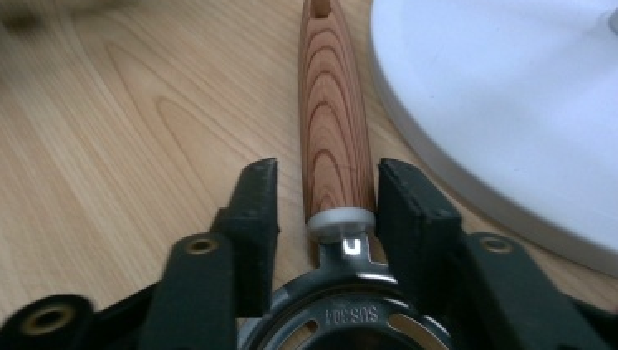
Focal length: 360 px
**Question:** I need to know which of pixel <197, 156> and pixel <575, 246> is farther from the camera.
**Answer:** That's pixel <197, 156>.

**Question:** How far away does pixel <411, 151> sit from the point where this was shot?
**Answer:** Somewhere near 13.0 cm.

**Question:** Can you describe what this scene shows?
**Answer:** A metal kitchen tool with a wood-patterned handle lies on a light wood-grain surface, between the two black fingers of a gripper. The metal part has slots and is stamped SUS304. To the right is part of a large, round white object with a smooth flat top.

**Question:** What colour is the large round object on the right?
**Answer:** White

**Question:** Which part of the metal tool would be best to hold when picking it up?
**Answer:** Its wood-patterned handle

